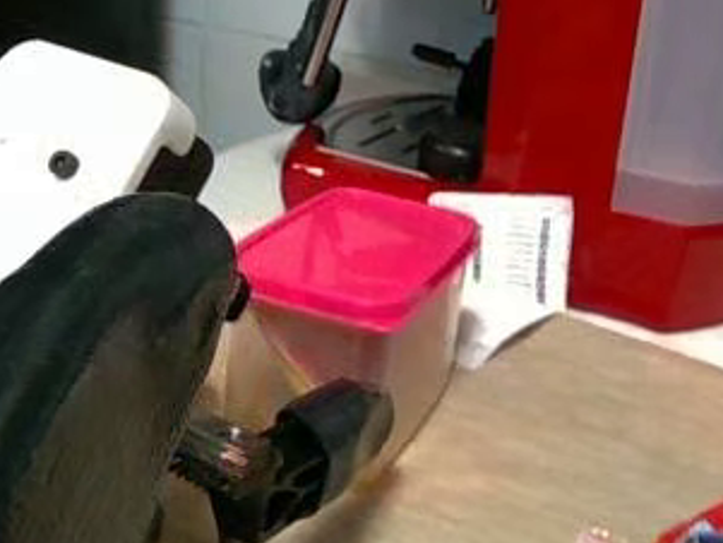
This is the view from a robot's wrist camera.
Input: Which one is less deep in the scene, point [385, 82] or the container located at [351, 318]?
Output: the container located at [351, 318]
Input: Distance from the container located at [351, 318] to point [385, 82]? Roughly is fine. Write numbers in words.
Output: forty-five centimetres
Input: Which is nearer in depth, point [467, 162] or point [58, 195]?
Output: point [58, 195]
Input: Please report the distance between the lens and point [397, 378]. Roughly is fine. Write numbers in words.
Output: thirty-one centimetres
